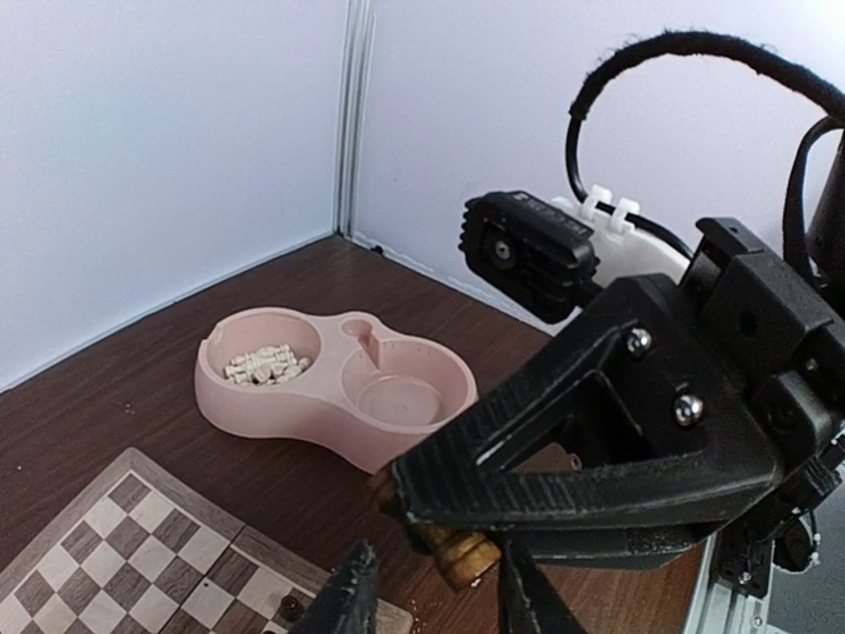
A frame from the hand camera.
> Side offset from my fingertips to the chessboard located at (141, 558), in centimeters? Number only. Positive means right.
-22.1
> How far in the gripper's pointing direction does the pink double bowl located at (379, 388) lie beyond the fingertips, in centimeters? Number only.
33.4
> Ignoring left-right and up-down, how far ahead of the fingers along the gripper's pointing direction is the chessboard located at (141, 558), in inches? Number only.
3.8
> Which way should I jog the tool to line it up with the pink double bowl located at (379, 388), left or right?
left
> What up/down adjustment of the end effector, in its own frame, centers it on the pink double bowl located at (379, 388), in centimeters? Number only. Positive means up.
-16.1
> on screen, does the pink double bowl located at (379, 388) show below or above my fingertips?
above
